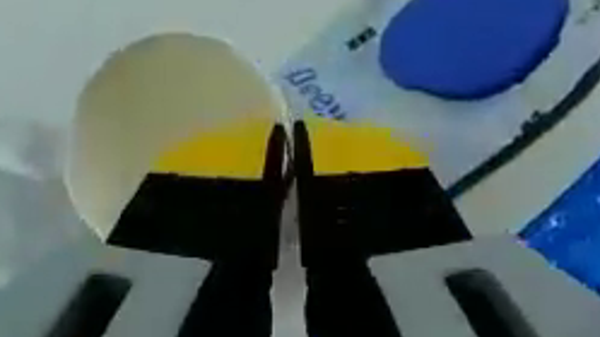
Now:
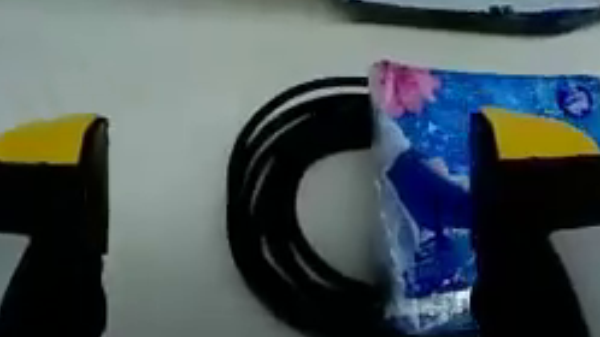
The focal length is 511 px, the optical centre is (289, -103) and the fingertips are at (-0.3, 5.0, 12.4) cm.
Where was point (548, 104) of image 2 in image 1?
out of view
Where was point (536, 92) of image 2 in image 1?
out of view
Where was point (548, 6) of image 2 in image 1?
[577, 74]
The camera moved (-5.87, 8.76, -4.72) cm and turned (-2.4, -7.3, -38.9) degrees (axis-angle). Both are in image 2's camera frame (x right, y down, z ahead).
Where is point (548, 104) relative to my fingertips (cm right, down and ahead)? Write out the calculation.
Same point in image 1: out of view, so can't triangulate
Estimated depth ≈ 19.5 cm
Right of the camera ≈ 11.6 cm
Down from the camera ≈ 9.4 cm
From the fingertips = (right, down, depth) − fingertips = (11.6, 9.4, 19.5) − (-0.3, 5.0, 12.4) = (11.9, 4.4, 7.1) cm
Between the fingers? no
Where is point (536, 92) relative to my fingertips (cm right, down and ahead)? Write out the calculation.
Same point in image 1: out of view, so can't triangulate
Estimated depth ≈ 20.0 cm
Right of the camera ≈ 11.2 cm
Down from the camera ≈ 8.9 cm
From the fingertips = (right, down, depth) − fingertips = (11.2, 8.9, 20.0) − (-0.3, 5.0, 12.4) = (11.5, 3.9, 7.6) cm
Between the fingers? no
